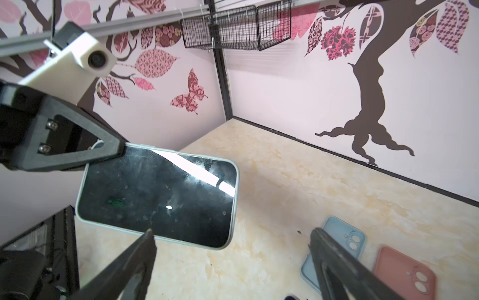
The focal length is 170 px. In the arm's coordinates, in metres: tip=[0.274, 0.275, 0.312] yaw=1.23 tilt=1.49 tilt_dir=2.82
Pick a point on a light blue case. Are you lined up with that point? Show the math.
Light blue case: at (346, 234)
Where the gripper would land if lowered vertically: below the picture
Gap right in the picture: about 0.200 m
Gap up in the picture: about 0.162 m
Picture right, in the arm's axes = (cos(yaw), sin(yaw)) = (cos(1.23), sin(1.23)) = (0.334, 0.942)
Picture up, in the arm's axes = (-sin(yaw), cos(yaw)) = (-0.942, 0.334)
Move = gap right * picture right + gap up * picture up = 0.200 * (0.334, 0.942) + 0.162 * (-0.942, 0.334) = (-0.086, 0.243) m
Target = tip + move = (0.274, 0.275) + (-0.086, 0.243) = (0.188, 0.518) m
Length of the move = sqrt((-0.086)^2 + 0.243^2) = 0.258 m
Lined up (within 0.02 m)? 0.258 >= 0.02, so no
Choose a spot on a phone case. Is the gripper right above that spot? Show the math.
Phone case: at (410, 278)
Where the gripper would land if lowered vertically: below the picture
Gap right in the picture: about 0.262 m
Gap up in the picture: about 0.084 m
Picture right, in the arm's axes = (cos(yaw), sin(yaw)) = (cos(1.23), sin(1.23)) = (0.334, 0.942)
Picture up, in the arm's axes = (-sin(yaw), cos(yaw)) = (-0.942, 0.334)
Move = gap right * picture right + gap up * picture up = 0.262 * (0.334, 0.942) + 0.084 * (-0.942, 0.334) = (0.008, 0.275) m
Target = tip + move = (0.274, 0.275) + (0.008, 0.275) = (0.282, 0.550) m
Length of the move = sqrt(0.008^2 + 0.275^2) = 0.275 m
Lined up (within 0.02 m)? 0.275 >= 0.02, so no
